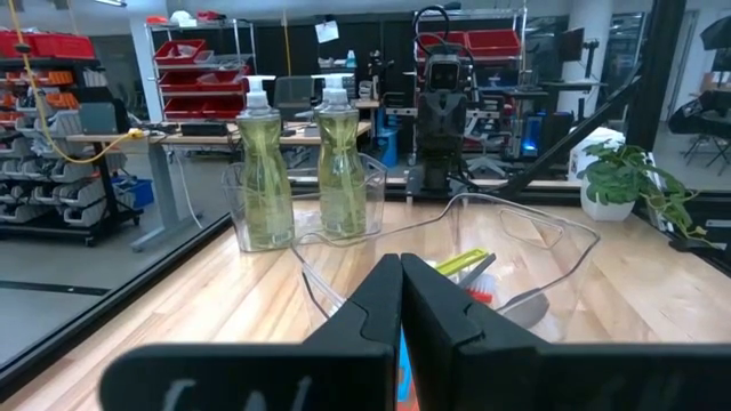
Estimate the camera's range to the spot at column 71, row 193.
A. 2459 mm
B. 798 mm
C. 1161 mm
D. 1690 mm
A.

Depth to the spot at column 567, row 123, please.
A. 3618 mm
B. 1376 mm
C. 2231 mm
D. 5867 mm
A.

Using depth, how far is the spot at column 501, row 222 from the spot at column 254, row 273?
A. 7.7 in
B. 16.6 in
B.

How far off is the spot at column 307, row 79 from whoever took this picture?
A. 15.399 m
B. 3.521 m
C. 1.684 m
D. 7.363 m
B.

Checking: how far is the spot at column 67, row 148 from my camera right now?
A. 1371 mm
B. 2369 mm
B.

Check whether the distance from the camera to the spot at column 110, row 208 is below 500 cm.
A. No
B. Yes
B.

